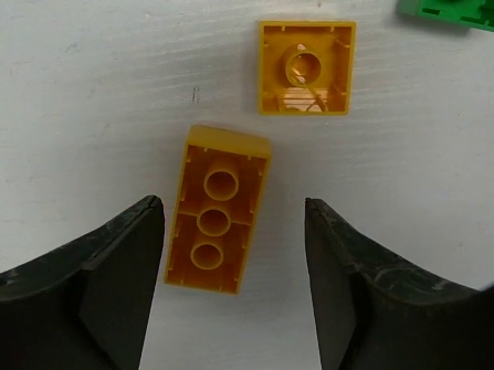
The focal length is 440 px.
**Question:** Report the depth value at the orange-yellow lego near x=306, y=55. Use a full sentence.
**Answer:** The depth at the orange-yellow lego near x=306, y=55 is 14.9 cm.

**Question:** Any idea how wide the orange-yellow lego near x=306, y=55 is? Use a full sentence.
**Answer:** The width across the orange-yellow lego near x=306, y=55 works out to 3.1 cm.

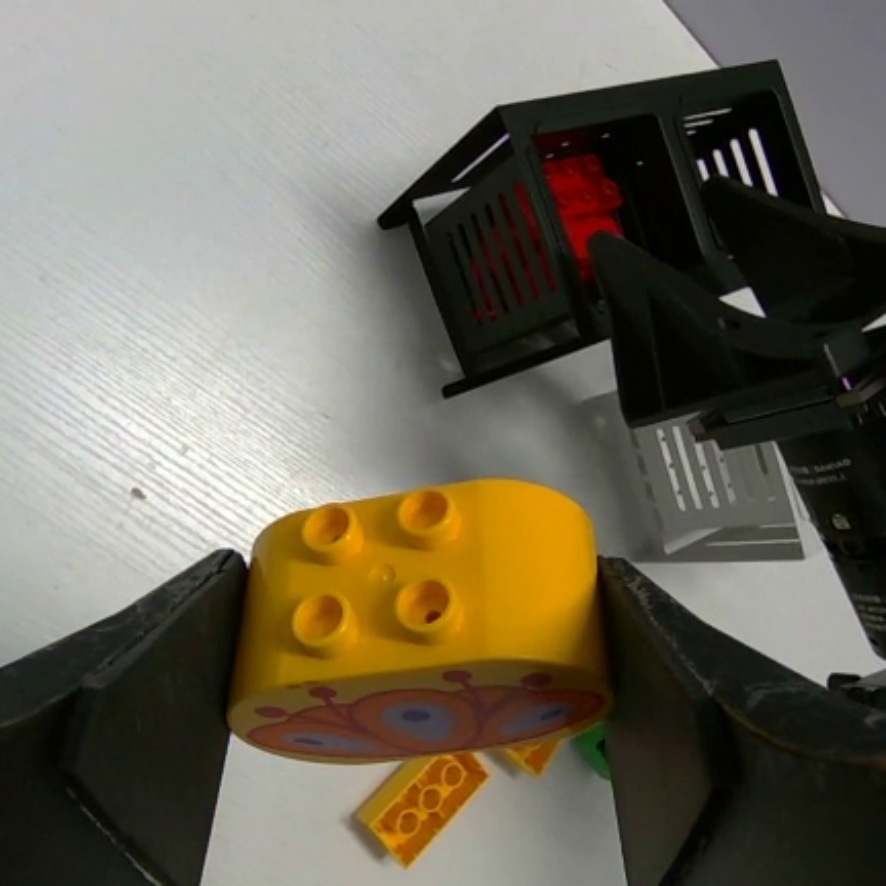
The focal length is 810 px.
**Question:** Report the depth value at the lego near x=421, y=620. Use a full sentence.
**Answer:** The depth at the lego near x=421, y=620 is 11.7 cm.

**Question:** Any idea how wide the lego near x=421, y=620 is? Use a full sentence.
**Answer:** The width across the lego near x=421, y=620 works out to 5.6 cm.

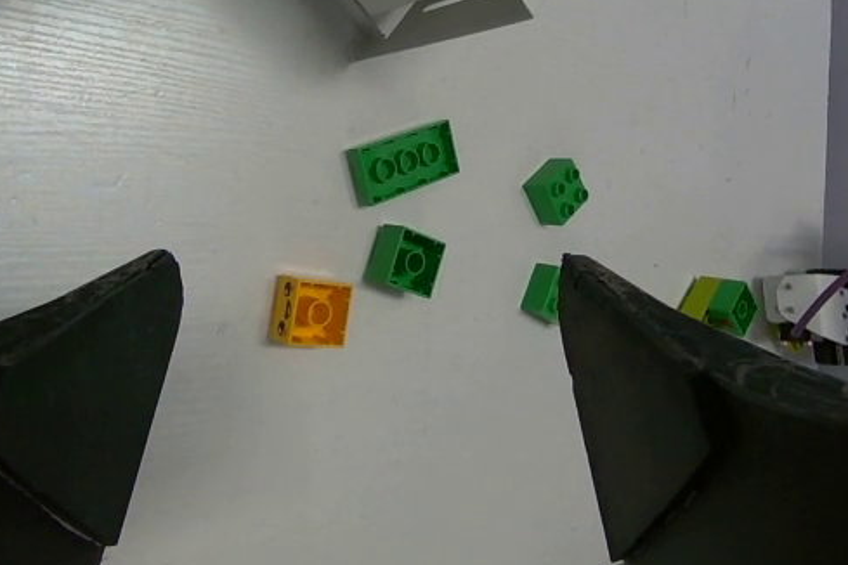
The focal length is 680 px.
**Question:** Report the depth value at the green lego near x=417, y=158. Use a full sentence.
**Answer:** The depth at the green lego near x=417, y=158 is 37.5 cm.

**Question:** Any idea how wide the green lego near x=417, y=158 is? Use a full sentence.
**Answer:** The width across the green lego near x=417, y=158 works out to 3.1 cm.

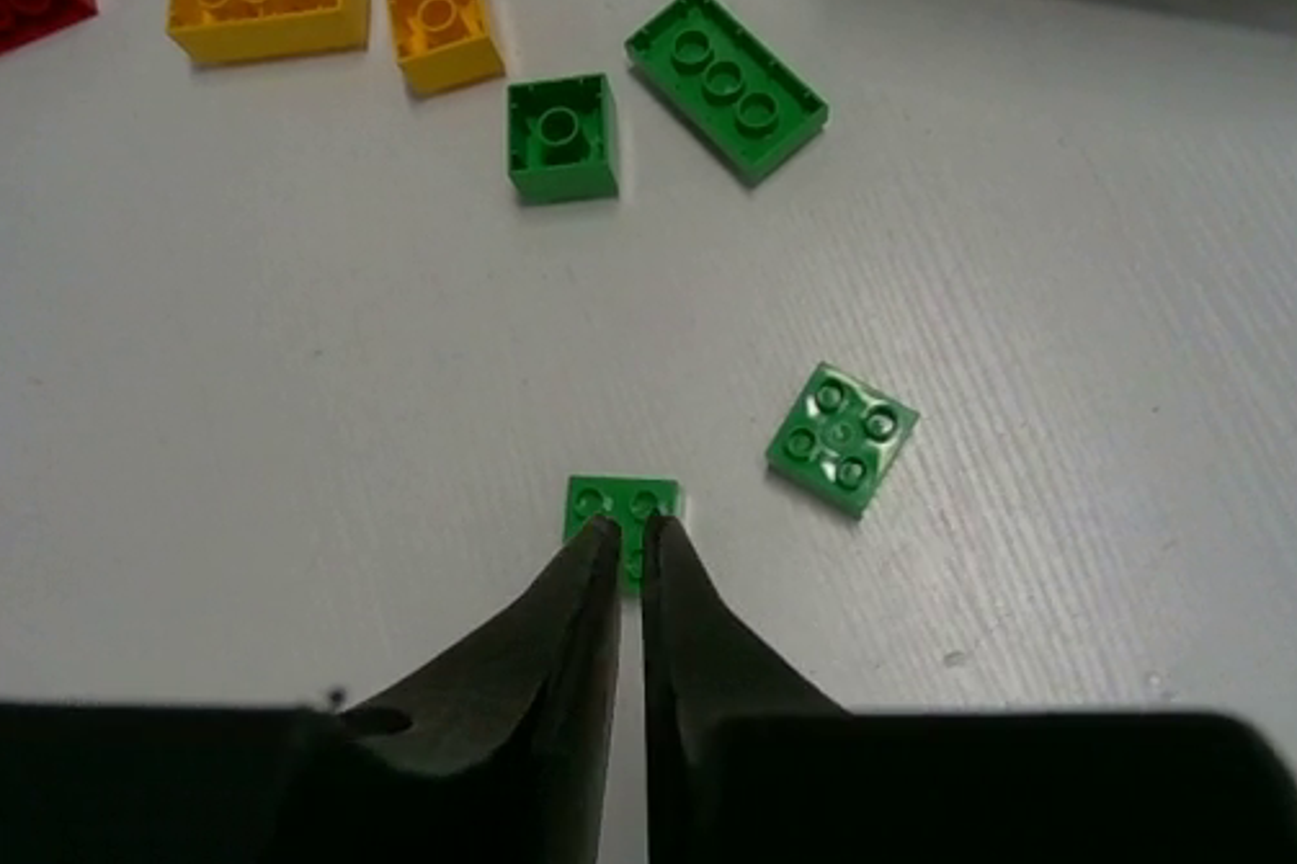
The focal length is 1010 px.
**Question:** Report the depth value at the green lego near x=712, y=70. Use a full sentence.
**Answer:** The depth at the green lego near x=712, y=70 is 32.4 cm.

